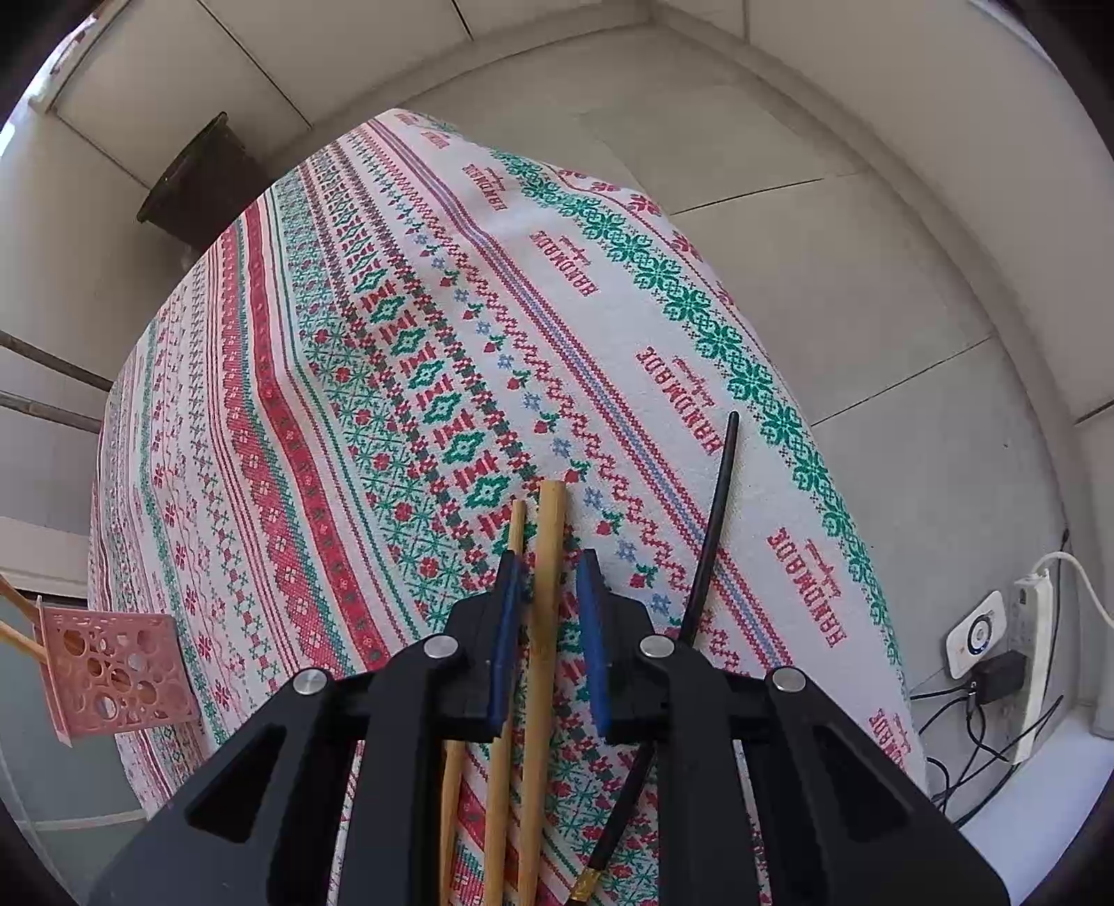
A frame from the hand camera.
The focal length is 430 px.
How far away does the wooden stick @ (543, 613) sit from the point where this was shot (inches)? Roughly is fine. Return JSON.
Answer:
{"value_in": 5}
